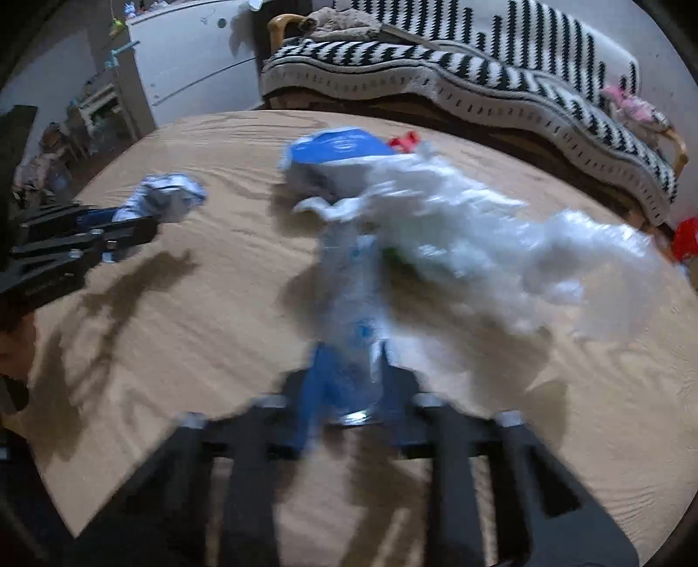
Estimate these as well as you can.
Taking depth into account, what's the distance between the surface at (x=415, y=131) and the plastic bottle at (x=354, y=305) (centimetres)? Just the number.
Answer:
24.8
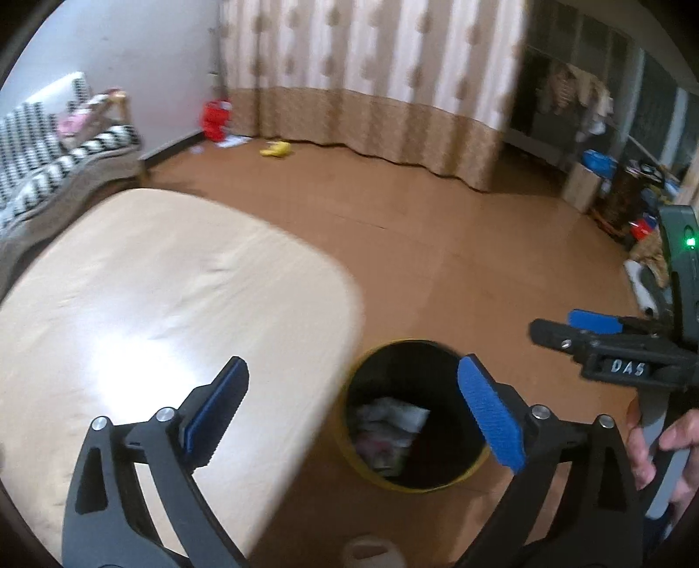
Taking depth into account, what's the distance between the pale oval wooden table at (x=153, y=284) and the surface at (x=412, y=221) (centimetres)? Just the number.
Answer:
104.2
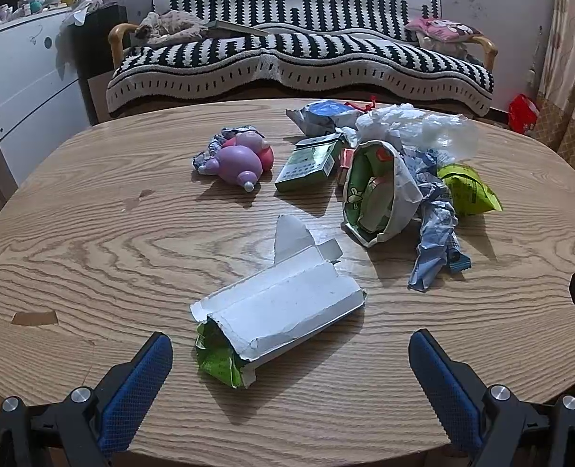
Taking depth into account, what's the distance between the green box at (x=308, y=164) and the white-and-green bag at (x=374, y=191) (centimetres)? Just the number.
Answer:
9.1
